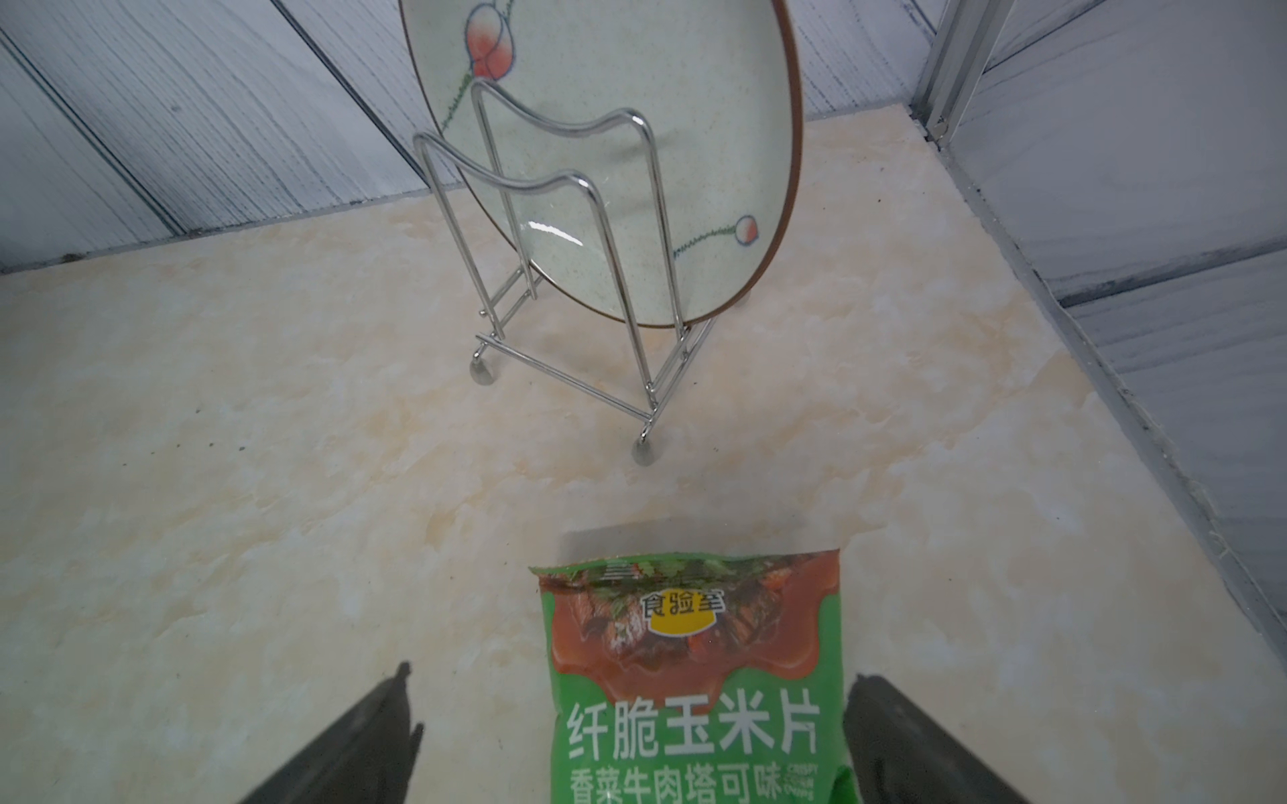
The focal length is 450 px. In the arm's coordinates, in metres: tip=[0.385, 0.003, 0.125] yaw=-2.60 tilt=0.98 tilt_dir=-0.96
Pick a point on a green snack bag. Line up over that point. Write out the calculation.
Green snack bag: at (696, 695)
Spot straight below the gripper: (659, 692)
Error right in the image ≈ 0.013 m
Error up in the image ≈ -0.001 m
Image right, in the arm's axes = (cos(yaw), sin(yaw)) = (cos(-2.60), sin(-2.60)) = (-0.857, -0.516)
Image up, in the arm's axes = (-sin(yaw), cos(yaw)) = (0.516, -0.857)
Move = error right × image right + error up × image up = 0.013 × (-0.857, -0.516) + (-0.001) × (0.516, -0.857) = (-0.012, -0.006) m
Goal = tip + move = (0.385, 0.003) + (-0.012, -0.006) = (0.373, -0.003) m
Distance to move = √((-0.012)² + (-0.006)²) = 0.013 m
Lined up to begin with (within 0.02 m)? 0.013 < 0.02, so yes
